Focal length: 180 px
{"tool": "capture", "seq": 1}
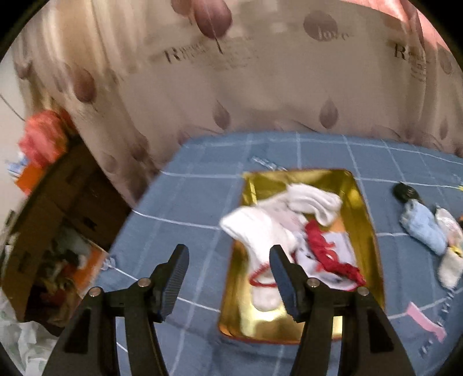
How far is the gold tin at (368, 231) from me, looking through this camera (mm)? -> The picture puts the gold tin at (368, 231) at a depth of 169 mm.
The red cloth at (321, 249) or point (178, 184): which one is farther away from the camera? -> Looking at the red cloth at (321, 249) and point (178, 184), the one further back is point (178, 184).
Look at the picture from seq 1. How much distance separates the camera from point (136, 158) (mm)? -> Point (136, 158) appears at a camera distance of 632 mm.
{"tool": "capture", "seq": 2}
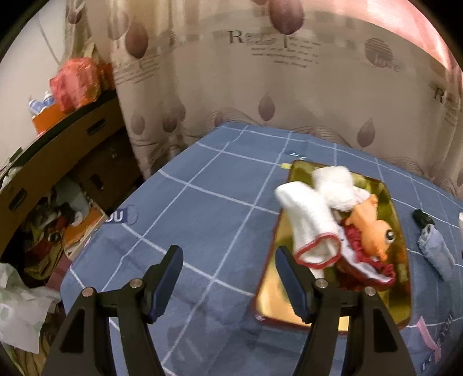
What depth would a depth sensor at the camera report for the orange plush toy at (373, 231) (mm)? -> The camera depth at the orange plush toy at (373, 231) is 153 mm.
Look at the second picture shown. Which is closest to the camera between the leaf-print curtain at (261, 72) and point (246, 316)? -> Measured from the camera, the closer of the leaf-print curtain at (261, 72) and point (246, 316) is point (246, 316).
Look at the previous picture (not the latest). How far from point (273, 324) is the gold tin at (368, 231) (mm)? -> A string stretched from the gold tin at (368, 231) to point (273, 324) would measure 161 mm.
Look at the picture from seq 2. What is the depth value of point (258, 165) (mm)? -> Point (258, 165) sits 344 mm from the camera.
